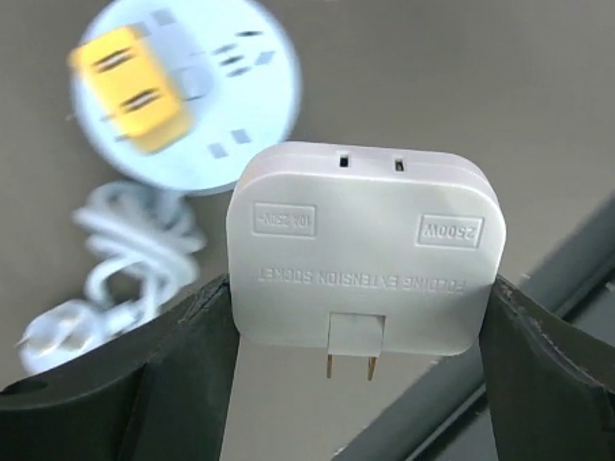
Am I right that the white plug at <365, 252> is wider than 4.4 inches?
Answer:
no
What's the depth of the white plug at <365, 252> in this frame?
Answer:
About 5 inches.
